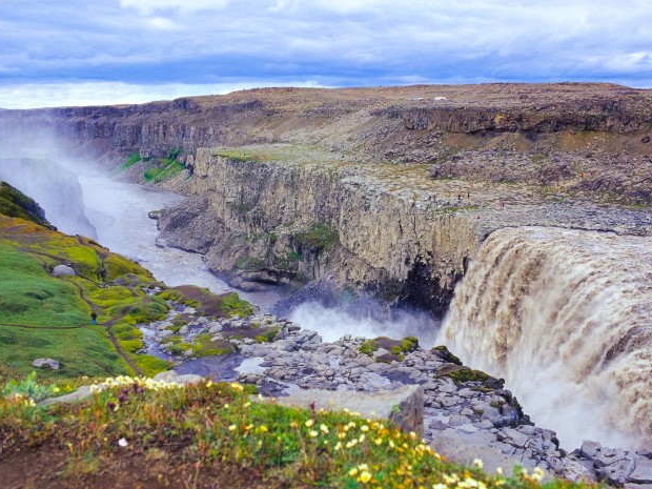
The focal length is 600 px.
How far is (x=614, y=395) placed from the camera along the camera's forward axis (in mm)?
21616

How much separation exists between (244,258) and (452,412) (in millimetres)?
46552

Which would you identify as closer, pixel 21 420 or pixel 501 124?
pixel 21 420

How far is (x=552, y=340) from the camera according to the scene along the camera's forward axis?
27.6 meters

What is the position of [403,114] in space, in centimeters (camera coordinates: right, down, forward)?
(970, -1635, 7551)

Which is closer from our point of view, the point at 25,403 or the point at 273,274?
the point at 25,403

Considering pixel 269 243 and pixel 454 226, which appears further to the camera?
pixel 269 243

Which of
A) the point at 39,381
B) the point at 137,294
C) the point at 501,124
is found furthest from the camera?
the point at 501,124

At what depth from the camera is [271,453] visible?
1025 centimetres

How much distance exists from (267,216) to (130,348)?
36.1 meters

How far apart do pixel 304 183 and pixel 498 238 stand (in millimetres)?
31840

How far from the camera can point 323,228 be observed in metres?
61.0

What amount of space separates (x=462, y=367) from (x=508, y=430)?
23.6 ft

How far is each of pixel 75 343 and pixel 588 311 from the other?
2625cm

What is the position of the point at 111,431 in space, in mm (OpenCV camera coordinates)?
(-3847, 3366, 10936)

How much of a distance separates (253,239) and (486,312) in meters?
39.7

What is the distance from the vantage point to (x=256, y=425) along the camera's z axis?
10.8 metres

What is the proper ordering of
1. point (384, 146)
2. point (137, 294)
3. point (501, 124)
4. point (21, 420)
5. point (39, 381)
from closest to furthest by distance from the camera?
1. point (21, 420)
2. point (39, 381)
3. point (137, 294)
4. point (501, 124)
5. point (384, 146)

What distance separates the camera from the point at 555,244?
32143 millimetres

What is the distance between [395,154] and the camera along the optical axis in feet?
220

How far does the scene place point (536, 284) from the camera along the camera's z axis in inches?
1217

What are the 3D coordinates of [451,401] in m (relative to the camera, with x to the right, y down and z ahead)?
(5.41, 6.75, 25.90)

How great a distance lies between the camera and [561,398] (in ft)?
81.6
